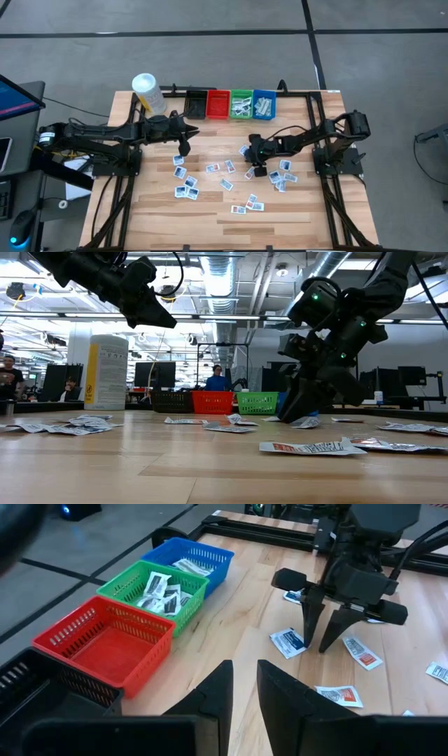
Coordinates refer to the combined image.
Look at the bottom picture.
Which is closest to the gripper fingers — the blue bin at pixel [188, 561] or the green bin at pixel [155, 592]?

the green bin

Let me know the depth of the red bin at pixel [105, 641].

35.9 cm

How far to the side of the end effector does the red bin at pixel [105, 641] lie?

20.2 cm to the left

